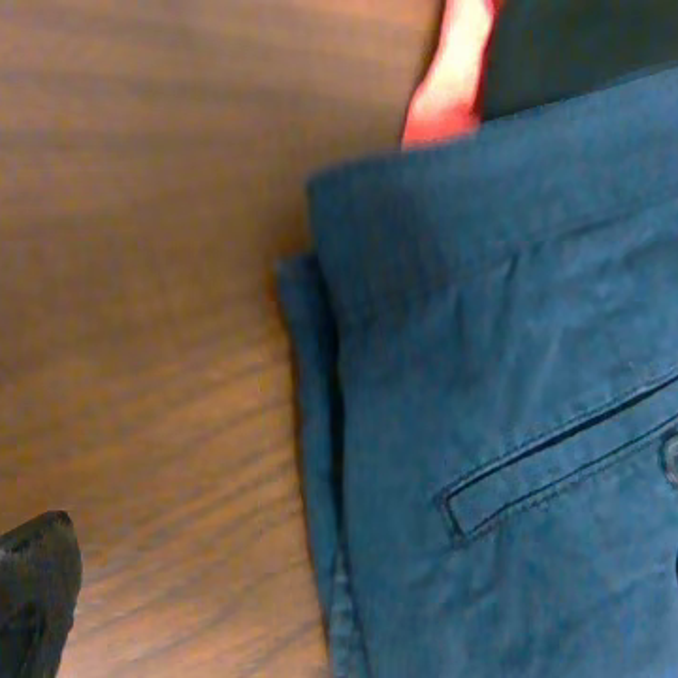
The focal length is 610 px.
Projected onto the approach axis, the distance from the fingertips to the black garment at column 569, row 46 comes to 15 cm.
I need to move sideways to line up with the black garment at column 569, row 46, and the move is 6 cm right.
